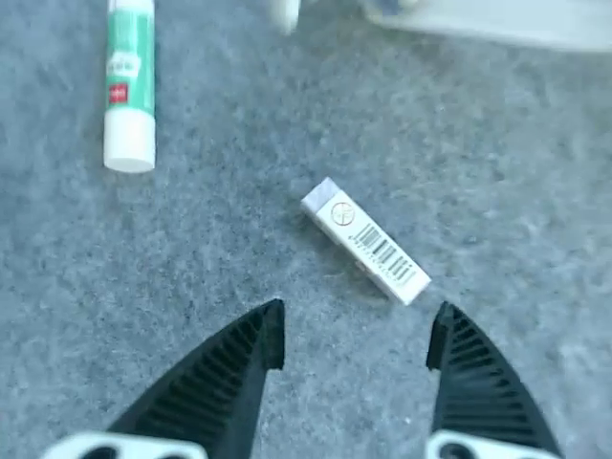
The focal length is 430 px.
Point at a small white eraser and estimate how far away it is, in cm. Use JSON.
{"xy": [365, 242], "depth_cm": 17.2}
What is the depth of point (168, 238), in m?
0.184
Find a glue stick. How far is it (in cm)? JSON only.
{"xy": [129, 86], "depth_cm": 17.7}
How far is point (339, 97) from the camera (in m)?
0.203
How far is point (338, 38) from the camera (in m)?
0.210
